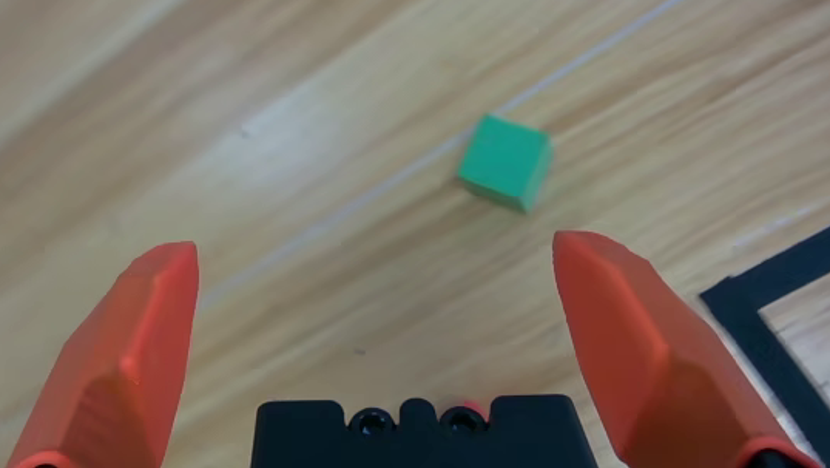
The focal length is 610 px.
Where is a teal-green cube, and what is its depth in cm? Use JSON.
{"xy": [503, 167], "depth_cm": 34.2}
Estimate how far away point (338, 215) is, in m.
0.42
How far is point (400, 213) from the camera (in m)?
0.40
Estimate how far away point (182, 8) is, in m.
0.51
